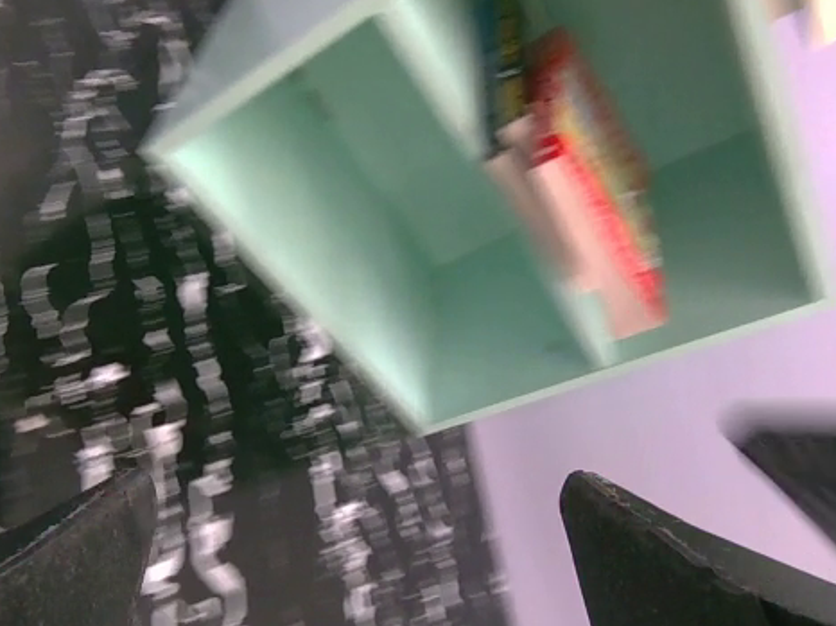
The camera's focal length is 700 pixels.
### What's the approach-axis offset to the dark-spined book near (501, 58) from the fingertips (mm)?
about 384 mm

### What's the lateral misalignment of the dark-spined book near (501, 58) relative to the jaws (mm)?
82 mm to the right

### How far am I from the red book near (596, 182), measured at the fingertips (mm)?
about 325 mm

